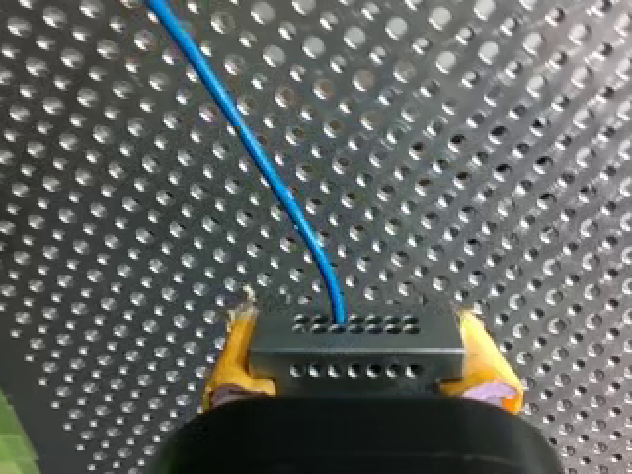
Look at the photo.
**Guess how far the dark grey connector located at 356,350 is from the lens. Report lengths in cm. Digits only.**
11.2

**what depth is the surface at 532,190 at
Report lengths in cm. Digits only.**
30.4

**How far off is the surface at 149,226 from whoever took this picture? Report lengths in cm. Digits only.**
34.3

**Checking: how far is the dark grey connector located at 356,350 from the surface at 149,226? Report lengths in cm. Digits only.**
25.4

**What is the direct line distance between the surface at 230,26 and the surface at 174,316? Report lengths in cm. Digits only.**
17.6

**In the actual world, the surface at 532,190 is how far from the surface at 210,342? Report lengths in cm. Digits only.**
21.2

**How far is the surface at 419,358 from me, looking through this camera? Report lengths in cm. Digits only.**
11.2

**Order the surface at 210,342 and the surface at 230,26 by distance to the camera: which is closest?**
surface at 230,26

